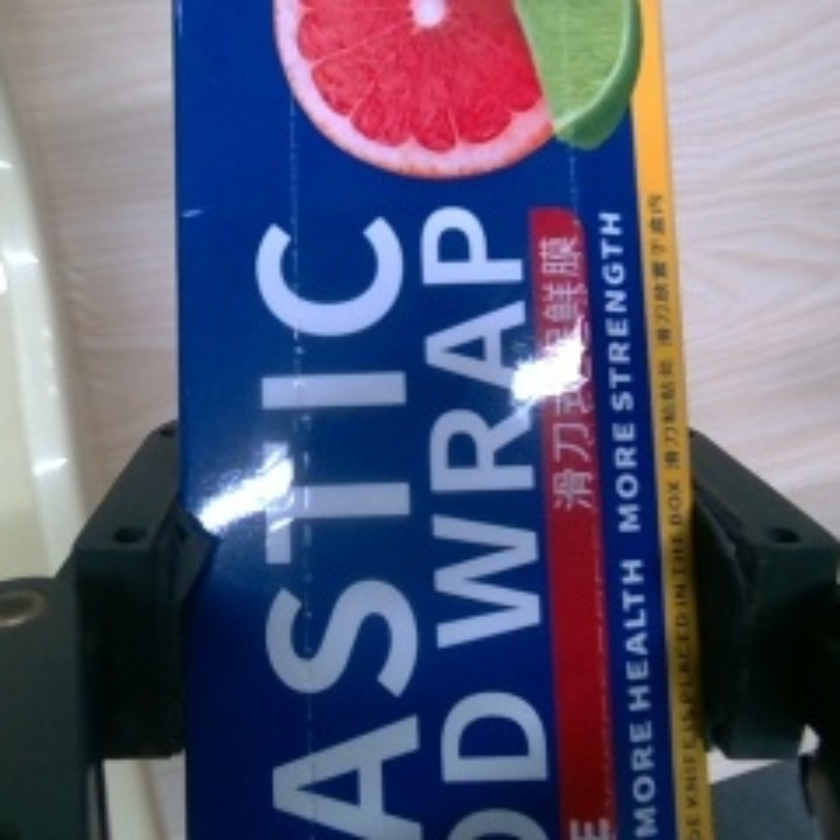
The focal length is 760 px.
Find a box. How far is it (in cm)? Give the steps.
Position in the image: (442, 645)
Edge pixels: (184, 422), (684, 413)
Size in the image = √((684 - 184)² + (422 - 413)²) = 500 px
True size ≈ 5.4 cm
Depth = focal length × true size / size in the image = 760 × 5.4 / 500 = 8.2 cm
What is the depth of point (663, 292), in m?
0.08
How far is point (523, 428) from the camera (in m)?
0.08
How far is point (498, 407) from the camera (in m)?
0.08
